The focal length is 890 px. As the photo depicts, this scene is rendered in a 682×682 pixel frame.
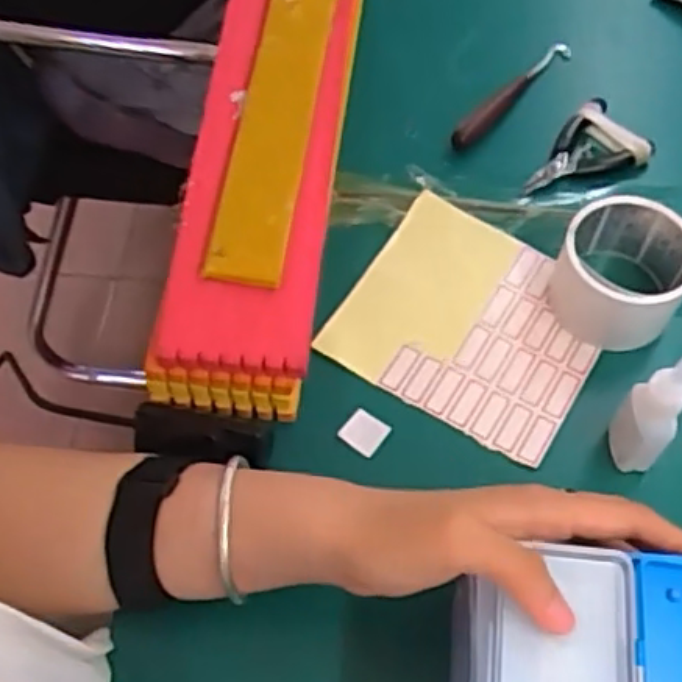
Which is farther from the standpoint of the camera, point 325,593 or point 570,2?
point 570,2

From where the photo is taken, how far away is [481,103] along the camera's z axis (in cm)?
62.3

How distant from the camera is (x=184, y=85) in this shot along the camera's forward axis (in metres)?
0.905

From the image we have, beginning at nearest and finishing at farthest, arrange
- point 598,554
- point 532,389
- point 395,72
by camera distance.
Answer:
point 598,554
point 532,389
point 395,72

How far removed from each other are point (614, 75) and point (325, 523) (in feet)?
1.437

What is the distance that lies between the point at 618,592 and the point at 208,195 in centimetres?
31.3

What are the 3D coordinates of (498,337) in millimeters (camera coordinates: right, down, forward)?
(94, -2, 526)

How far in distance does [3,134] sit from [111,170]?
11.2 cm

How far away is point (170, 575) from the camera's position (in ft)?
1.344

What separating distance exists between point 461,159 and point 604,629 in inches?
13.68

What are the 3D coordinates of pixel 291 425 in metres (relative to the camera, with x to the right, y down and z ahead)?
(-0.028, 0.047, 0.499)

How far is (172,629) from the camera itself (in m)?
0.463

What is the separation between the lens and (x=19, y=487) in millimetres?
452

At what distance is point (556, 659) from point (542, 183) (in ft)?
1.119

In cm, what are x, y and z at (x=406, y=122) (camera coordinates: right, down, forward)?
(4.6, -15.0, 61.8)

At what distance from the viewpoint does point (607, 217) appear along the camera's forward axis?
20.61 inches

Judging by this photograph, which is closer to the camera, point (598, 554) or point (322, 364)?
point (598, 554)

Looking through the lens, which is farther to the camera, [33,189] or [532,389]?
[33,189]

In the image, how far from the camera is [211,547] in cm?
39.8

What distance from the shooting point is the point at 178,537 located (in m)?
0.400

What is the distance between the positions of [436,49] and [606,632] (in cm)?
47.1

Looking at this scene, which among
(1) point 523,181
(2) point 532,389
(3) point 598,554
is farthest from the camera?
(1) point 523,181

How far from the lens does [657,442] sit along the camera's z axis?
0.440m
